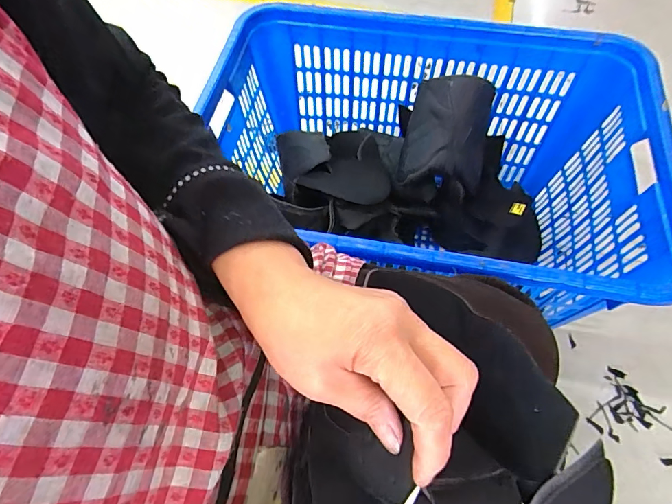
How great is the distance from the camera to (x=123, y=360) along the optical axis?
0.164 meters

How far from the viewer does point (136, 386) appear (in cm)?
16.8

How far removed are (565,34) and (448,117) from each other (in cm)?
26.0

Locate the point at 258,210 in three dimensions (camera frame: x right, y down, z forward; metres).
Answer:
(-0.050, -0.027, 0.260)

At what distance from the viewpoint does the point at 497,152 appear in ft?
2.906

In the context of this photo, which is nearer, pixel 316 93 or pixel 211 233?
pixel 211 233

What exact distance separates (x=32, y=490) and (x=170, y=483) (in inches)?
3.04

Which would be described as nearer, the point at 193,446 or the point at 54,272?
the point at 54,272

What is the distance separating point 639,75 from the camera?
68.5cm

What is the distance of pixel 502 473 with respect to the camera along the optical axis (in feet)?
0.895

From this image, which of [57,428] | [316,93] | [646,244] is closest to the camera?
[57,428]

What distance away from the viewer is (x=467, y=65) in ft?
2.647

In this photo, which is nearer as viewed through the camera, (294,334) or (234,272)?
(294,334)

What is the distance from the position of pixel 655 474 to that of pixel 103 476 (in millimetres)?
947

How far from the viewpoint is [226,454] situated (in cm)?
21.7

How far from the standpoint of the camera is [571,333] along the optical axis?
86.7 cm

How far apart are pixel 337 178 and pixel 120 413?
722 millimetres

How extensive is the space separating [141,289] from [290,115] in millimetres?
879

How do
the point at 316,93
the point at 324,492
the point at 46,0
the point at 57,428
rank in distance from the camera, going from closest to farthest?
1. the point at 57,428
2. the point at 46,0
3. the point at 324,492
4. the point at 316,93

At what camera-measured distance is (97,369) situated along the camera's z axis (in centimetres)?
15.4

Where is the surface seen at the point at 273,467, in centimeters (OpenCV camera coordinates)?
(-4.5, 15.5, 29.1)

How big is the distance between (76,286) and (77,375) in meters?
0.033

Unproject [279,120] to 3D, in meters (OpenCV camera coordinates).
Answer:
(-0.138, -0.321, 0.990)
